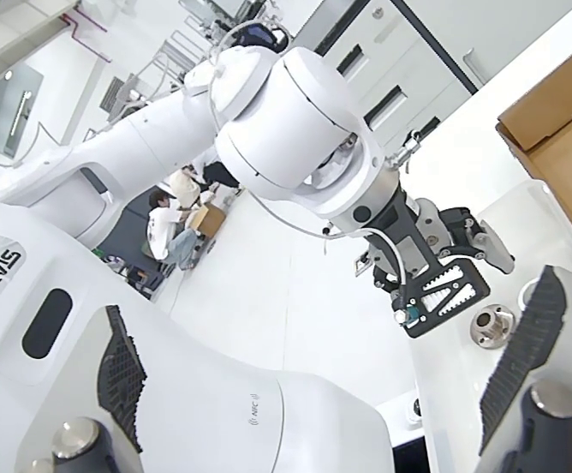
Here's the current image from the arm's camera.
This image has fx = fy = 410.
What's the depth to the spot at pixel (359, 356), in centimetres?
About 172.0 cm
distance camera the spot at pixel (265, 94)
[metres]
About 0.317 m
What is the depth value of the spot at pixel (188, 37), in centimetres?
About 538.5 cm
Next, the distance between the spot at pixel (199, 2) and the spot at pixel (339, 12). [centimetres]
About 481.6 cm
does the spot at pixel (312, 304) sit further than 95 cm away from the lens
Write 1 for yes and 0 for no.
1
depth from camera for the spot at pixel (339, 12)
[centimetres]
About 94.7 cm
